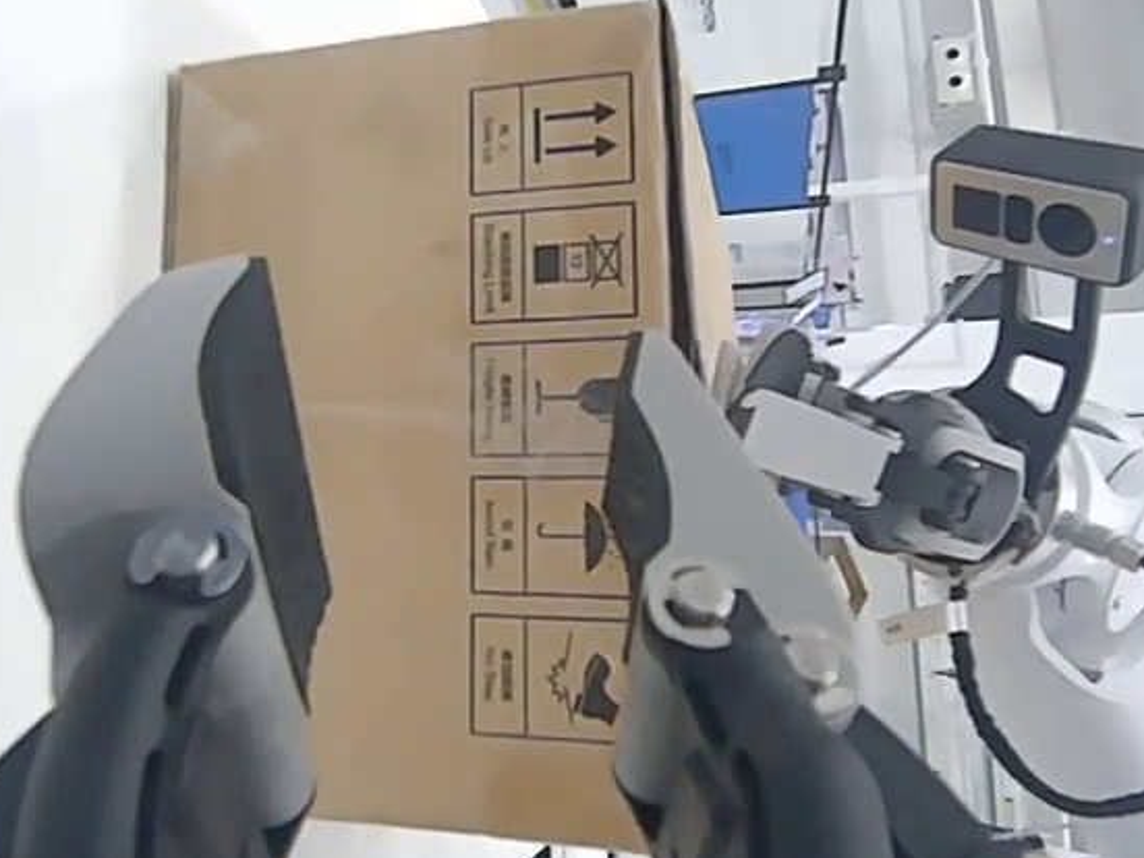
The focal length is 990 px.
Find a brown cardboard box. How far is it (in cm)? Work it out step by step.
Pixel: (475, 208)
Opposite edges: (415, 36), (533, 837)
Span in pixels = √((533 − 415)² + (837 − 36)²) = 810 px
Actual span ≈ 23.2 cm
Depth = focal length × actual span / span in pixels = 990 × 23.2 / 810 = 28.4 cm
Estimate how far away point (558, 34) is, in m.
0.285
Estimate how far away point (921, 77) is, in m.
6.808
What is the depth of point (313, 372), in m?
0.299
